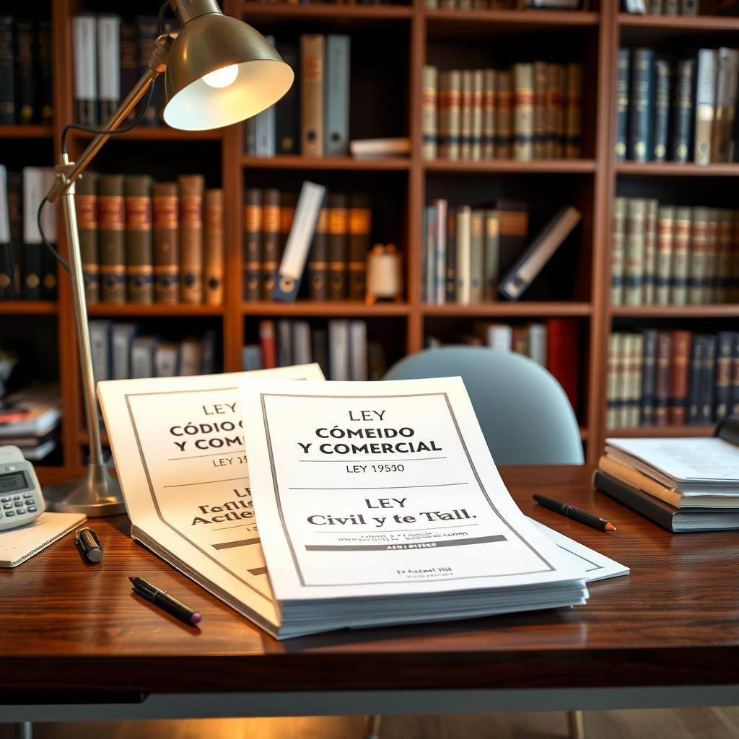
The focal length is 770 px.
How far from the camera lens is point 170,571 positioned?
2.34 feet

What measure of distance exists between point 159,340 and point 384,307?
68 centimetres

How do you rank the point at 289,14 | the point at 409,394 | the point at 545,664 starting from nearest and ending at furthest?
the point at 545,664, the point at 409,394, the point at 289,14

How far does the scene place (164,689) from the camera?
55cm

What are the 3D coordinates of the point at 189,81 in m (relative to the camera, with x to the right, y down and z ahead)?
(-0.18, -0.29, 0.78)

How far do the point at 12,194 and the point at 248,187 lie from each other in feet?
2.24

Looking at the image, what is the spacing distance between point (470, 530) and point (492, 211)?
1712 mm

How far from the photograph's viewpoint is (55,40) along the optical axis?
2.04m

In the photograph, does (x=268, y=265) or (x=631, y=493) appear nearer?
(x=631, y=493)

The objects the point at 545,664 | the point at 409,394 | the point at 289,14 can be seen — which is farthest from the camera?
the point at 289,14

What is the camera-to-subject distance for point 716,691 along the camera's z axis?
57 cm

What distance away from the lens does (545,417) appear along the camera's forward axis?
1.46 metres

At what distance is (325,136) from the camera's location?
217cm

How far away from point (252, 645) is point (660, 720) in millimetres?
1311

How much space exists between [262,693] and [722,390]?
2.11 meters

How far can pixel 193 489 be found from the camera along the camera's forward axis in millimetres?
838

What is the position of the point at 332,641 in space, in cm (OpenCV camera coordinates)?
(-3, 20, 56)

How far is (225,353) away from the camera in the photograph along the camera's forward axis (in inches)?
85.6

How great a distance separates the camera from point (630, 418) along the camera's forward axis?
2307 mm

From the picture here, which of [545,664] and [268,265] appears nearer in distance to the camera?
[545,664]

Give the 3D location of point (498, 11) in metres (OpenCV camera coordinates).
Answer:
(0.36, -1.00, 2.15)

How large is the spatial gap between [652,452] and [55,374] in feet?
6.53

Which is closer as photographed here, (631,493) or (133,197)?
(631,493)
